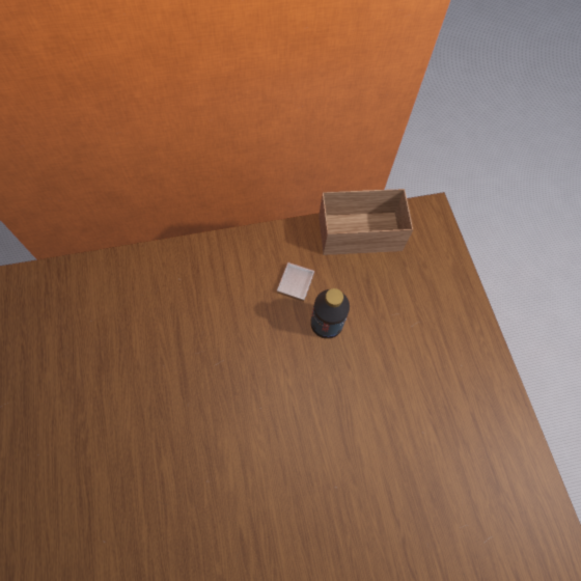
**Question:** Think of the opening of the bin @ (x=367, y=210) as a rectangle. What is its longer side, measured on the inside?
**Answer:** approximately 7 inches

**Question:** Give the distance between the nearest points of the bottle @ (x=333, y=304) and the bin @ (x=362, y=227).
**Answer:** approximately 5 inches

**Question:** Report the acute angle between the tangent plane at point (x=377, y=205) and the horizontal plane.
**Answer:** approximately 90 degrees

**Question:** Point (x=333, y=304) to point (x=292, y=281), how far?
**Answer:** approximately 7 inches

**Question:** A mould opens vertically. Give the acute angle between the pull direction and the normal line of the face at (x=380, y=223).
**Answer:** approximately 0 degrees

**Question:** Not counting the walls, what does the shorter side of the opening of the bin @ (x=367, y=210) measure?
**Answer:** approximately 4 inches

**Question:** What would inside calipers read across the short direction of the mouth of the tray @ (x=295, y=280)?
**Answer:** approximately 2 inches

